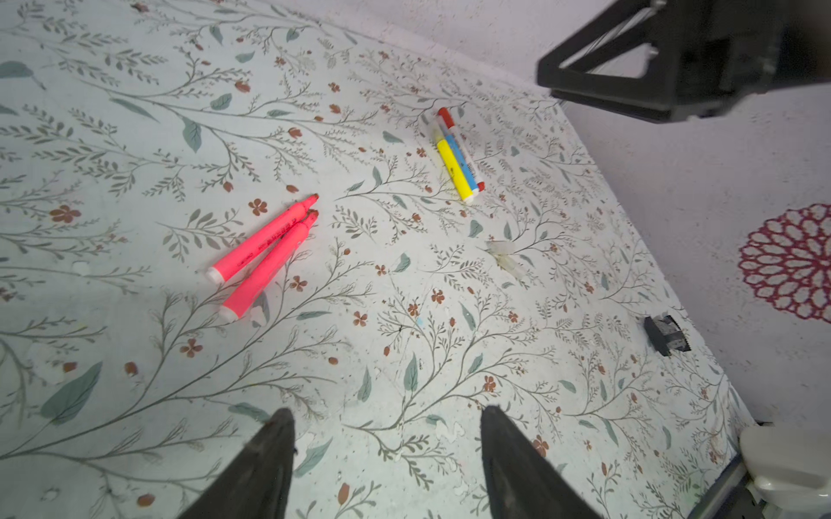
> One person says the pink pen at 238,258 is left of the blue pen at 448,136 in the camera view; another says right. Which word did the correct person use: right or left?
Left
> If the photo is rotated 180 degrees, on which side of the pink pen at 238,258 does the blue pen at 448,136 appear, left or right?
Left
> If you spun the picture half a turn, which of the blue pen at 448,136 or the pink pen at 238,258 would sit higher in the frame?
The pink pen
